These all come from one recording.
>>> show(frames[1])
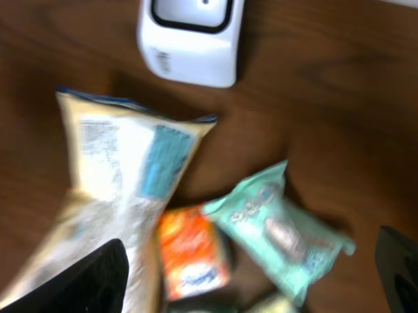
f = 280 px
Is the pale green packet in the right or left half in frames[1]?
right
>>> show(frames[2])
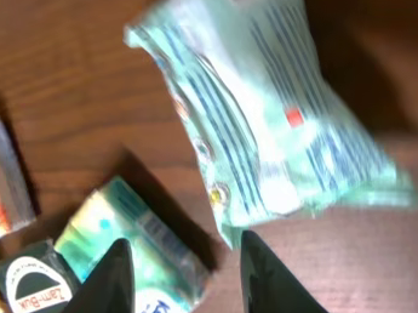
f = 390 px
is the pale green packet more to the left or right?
right
